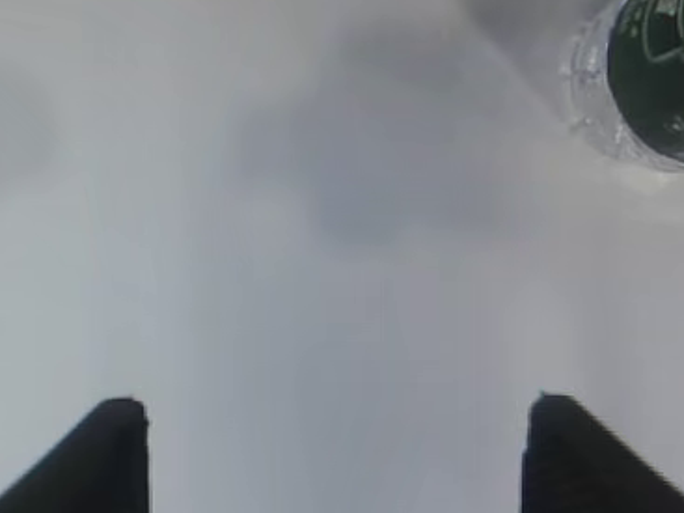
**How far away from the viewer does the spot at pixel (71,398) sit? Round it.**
25cm.

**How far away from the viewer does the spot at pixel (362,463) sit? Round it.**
26cm.

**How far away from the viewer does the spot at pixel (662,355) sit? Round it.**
28cm.

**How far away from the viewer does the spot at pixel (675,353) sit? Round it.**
29cm.

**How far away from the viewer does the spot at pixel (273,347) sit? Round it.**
26cm.

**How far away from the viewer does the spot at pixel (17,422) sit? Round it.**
24cm.

